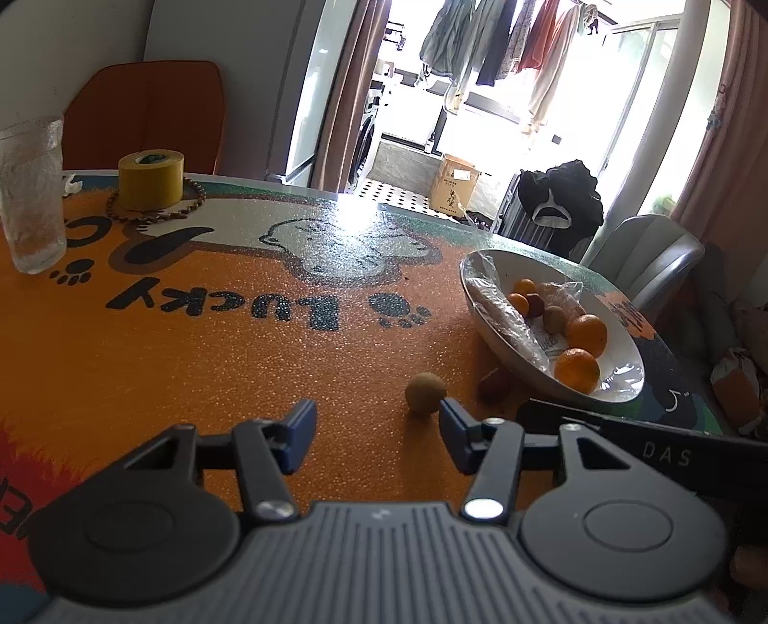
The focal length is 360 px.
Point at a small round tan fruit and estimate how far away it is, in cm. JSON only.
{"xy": [425, 393], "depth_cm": 20.6}
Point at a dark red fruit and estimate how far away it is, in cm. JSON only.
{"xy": [495, 385], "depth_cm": 22.8}
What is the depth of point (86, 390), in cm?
15.2
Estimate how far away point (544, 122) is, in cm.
186.5
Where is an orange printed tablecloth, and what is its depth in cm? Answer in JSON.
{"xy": [191, 364], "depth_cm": 19.3}
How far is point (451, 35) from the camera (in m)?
1.626
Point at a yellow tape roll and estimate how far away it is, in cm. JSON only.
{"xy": [151, 178], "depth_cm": 29.3}
